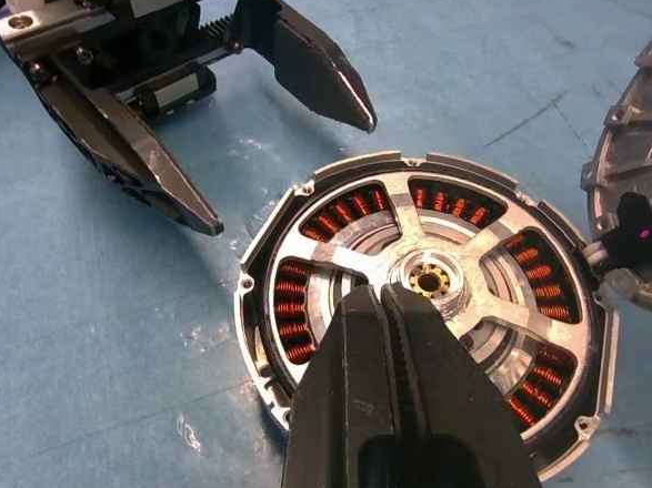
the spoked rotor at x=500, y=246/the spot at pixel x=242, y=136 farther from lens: The spot at pixel x=242, y=136
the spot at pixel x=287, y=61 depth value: 17.0 centimetres
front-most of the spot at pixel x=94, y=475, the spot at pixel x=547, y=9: The spot at pixel x=94, y=475
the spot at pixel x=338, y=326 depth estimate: 7.8 centimetres
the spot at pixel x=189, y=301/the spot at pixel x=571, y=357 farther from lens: The spot at pixel x=189, y=301
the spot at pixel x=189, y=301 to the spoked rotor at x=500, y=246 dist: 9.8 centimetres
